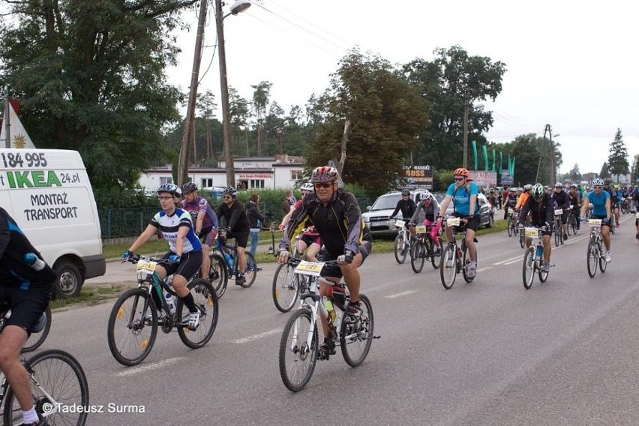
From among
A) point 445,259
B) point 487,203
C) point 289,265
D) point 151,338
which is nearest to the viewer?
point 151,338

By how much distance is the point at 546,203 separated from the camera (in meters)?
12.8

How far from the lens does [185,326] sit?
7.35 metres

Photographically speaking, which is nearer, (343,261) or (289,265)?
(343,261)

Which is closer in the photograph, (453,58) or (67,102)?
(67,102)

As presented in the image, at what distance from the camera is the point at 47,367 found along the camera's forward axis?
14.4 ft

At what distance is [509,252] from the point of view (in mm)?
19984

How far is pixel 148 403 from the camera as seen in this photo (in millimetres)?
5562

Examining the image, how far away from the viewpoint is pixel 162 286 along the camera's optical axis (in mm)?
7047

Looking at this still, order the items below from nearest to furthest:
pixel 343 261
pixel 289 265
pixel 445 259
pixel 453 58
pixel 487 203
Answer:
pixel 343 261
pixel 289 265
pixel 445 259
pixel 487 203
pixel 453 58

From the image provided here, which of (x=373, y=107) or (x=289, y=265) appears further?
(x=373, y=107)

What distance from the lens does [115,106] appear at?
24.8 m

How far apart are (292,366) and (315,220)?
1.35 meters

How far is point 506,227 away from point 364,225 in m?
28.2

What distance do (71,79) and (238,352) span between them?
19.4m

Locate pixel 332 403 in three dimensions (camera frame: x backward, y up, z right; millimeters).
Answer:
(-5543, -1494, 103)

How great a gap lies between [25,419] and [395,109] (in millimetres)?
33898

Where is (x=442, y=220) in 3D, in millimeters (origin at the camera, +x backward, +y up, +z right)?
(-12797, -129, 2225)

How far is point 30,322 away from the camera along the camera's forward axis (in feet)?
13.9

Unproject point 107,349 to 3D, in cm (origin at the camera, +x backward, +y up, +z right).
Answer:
(-763, -147, -229)

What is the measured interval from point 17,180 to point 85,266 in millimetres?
1870

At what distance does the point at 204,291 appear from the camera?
775 centimetres

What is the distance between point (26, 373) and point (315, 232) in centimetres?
652
